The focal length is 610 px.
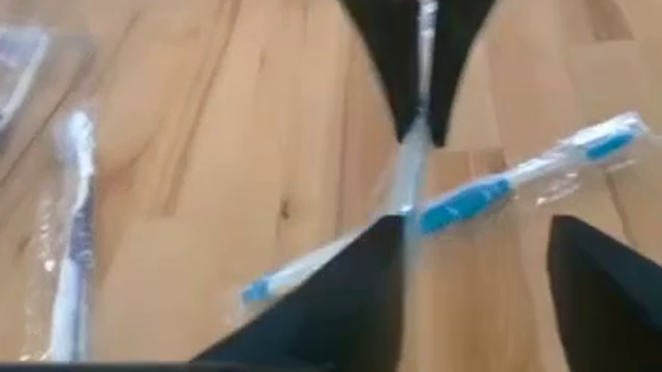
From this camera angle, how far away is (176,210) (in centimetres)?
29.5

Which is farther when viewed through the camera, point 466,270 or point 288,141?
point 288,141

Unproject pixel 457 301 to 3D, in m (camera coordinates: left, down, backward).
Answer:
(-0.049, 0.045, -0.234)

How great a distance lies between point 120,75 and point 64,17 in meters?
0.093

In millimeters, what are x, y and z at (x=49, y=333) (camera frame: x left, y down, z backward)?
(108, 57, -263)

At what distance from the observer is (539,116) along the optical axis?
0.961 ft

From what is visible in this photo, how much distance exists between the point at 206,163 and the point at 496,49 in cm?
17.1

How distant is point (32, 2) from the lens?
456 millimetres

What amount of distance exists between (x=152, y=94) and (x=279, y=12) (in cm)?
9.9

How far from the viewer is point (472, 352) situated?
0.220 meters

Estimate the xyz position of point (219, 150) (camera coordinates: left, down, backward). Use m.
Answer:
(0.054, -0.019, -0.318)

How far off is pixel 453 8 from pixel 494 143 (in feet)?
0.436

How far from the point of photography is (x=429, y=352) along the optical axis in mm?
224

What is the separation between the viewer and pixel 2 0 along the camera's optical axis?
0.463 meters

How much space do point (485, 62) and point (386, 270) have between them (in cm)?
27.3

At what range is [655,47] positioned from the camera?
31.2cm

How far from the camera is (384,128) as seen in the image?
1.007 feet

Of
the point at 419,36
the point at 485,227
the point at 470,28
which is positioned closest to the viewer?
the point at 470,28

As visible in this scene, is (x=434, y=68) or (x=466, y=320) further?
(x=466, y=320)

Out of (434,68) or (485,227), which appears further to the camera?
(485,227)

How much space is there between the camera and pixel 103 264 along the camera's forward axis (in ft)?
0.924

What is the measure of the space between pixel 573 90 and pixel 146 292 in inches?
8.81

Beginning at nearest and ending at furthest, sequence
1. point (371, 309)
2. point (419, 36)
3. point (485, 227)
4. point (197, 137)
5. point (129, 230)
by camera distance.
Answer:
point (371, 309)
point (419, 36)
point (485, 227)
point (129, 230)
point (197, 137)
